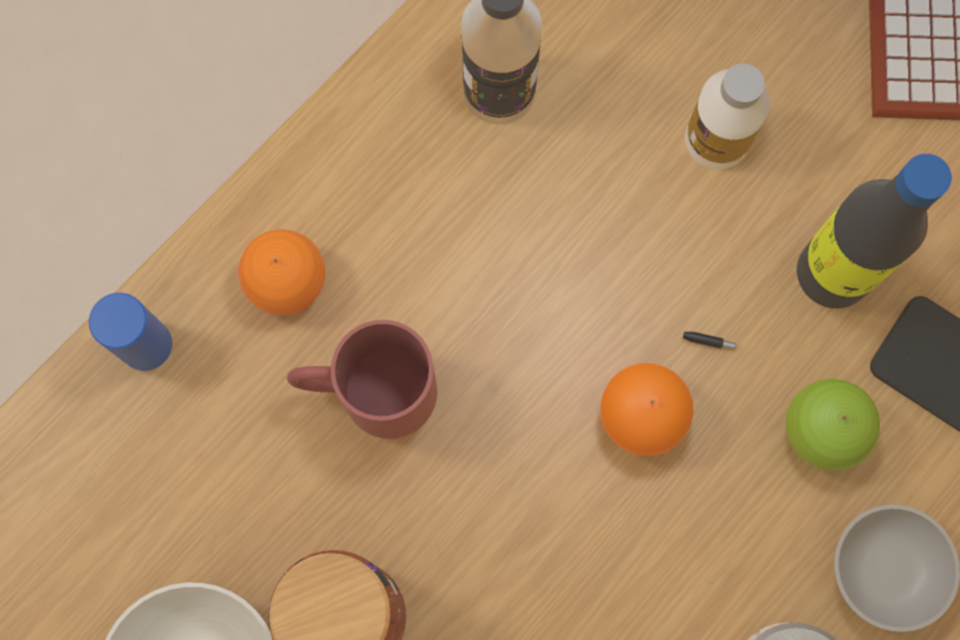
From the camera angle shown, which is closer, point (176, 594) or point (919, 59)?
point (176, 594)

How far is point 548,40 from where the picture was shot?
1120 millimetres

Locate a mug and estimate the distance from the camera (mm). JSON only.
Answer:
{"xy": [378, 378], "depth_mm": 1052}

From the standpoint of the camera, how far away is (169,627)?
3.295 feet

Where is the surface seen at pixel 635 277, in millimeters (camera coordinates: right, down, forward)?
(123, -34, 1074)

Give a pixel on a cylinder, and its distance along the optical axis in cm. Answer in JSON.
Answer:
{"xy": [130, 331], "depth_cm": 97.6}

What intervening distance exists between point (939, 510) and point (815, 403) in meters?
0.139

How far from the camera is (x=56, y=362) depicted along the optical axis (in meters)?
1.060

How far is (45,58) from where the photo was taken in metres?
1.880

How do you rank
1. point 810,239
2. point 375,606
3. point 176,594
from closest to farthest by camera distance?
point 375,606, point 176,594, point 810,239

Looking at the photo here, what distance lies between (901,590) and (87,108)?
1.300m

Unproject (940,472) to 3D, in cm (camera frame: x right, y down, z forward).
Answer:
(35.2, 11.7, 103.9)

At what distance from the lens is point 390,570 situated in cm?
102.3

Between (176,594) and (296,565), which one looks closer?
(296,565)

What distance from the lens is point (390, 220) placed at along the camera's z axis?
1.085m

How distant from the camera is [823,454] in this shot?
0.991 metres

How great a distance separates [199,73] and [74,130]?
187 mm

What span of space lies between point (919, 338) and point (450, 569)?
404 millimetres

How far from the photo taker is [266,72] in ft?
6.152
